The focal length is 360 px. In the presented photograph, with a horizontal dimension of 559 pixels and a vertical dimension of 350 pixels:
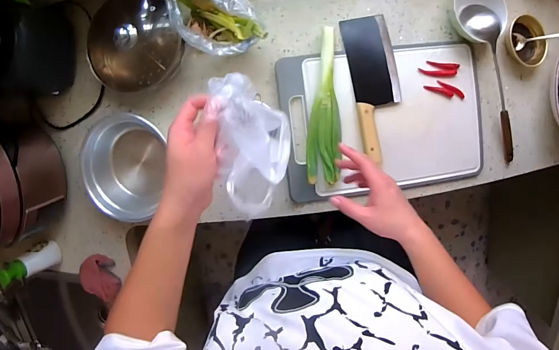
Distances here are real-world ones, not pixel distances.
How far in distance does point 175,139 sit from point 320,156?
1.144 ft

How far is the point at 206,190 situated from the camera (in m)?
0.404

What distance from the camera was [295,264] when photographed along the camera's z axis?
637 millimetres

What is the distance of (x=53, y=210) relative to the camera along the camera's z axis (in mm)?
757

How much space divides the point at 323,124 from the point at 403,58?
213 mm

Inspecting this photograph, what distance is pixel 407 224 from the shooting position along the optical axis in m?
0.480

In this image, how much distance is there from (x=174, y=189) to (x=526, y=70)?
0.777 meters

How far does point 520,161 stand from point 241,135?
0.684 metres

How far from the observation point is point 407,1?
2.114ft

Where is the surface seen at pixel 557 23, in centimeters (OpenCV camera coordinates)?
(70.9, -33.0, 62.7)

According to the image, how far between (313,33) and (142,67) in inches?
14.20

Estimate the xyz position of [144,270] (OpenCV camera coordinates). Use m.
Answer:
(-0.156, 0.118, 0.390)

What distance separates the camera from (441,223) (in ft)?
5.088

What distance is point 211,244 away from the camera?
1580mm

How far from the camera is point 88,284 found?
0.789 metres

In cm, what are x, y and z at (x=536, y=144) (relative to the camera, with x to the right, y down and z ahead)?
(62.2, -4.1, 69.4)

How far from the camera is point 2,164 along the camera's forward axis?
522mm
